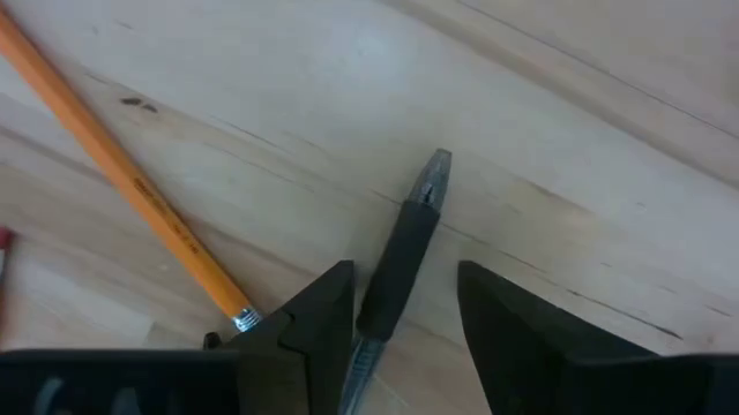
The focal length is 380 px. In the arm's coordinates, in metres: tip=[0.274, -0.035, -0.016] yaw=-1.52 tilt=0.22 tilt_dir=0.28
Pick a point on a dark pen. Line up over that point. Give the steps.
Dark pen: pixel (397, 259)
Going straight down, the gripper lands at: (407, 273)
Error right in the picture ≈ -0.004 m
Error up in the picture ≈ 0.006 m
Picture right, in the arm's axes = (cos(yaw), sin(yaw)) = (cos(-1.52), sin(-1.52)) = (0.051, -0.999)
Picture up, in the arm's axes = (-sin(yaw), cos(yaw)) = (0.999, 0.051)
Move = error right * picture right + error up * picture up = -0.004 * (0.051, -0.999) + 0.006 * (0.999, 0.051) = (0.006, 0.004) m
Goal = tip + move = (0.274, -0.035) + (0.006, 0.004) = (0.280, -0.031) m
Distance to move = sqrt(0.006^2 + 0.004^2) = 0.007 m
Lined up to begin with (within 0.02 m)? 0.007 < 0.02, so yes
